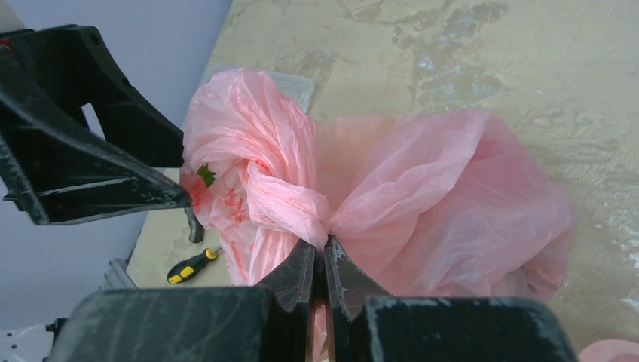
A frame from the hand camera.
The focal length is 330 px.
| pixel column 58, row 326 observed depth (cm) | 43.5 |
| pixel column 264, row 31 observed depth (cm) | 59.8 |
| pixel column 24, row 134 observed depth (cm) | 17.3 |
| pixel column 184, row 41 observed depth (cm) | 73.5 |
